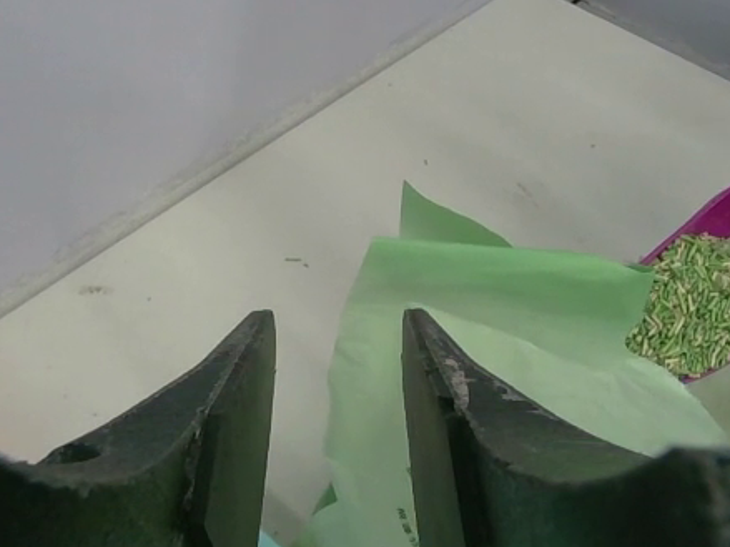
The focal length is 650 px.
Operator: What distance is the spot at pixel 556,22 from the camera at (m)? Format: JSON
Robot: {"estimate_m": 0.779}
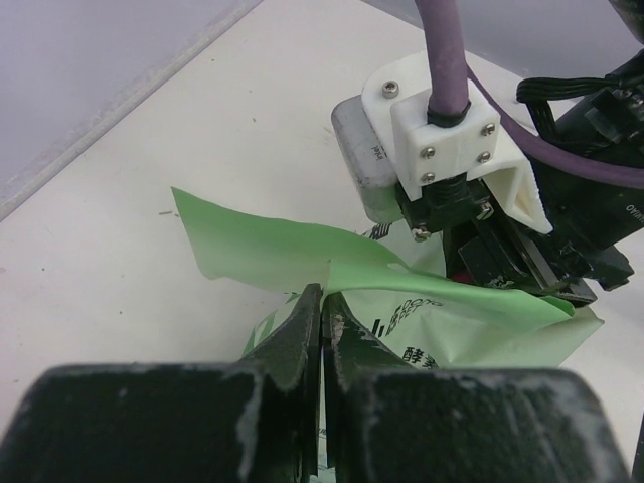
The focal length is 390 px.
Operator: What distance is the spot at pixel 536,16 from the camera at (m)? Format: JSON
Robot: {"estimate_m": 0.600}
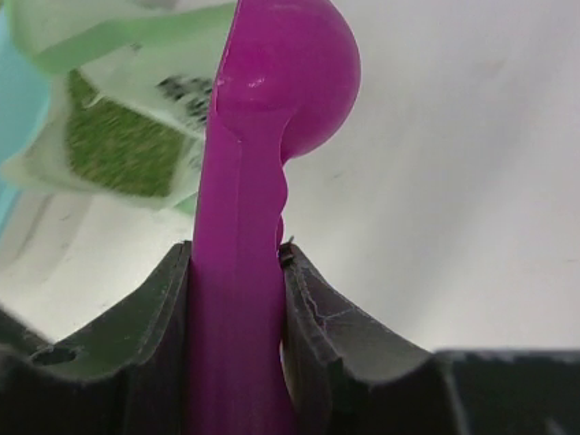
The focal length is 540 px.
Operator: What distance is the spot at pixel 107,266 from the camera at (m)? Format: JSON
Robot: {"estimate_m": 0.580}
